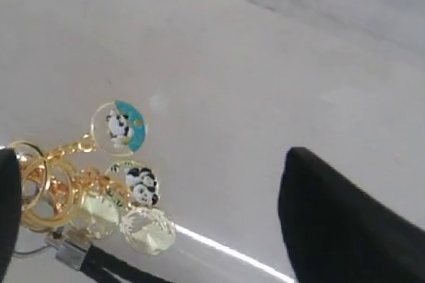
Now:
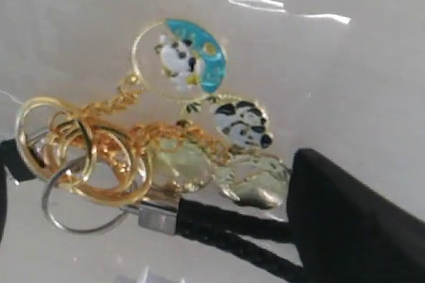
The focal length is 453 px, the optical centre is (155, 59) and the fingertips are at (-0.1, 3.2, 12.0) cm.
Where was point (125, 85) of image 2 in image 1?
[81, 139]
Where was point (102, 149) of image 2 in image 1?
[52, 186]
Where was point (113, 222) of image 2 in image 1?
[37, 251]
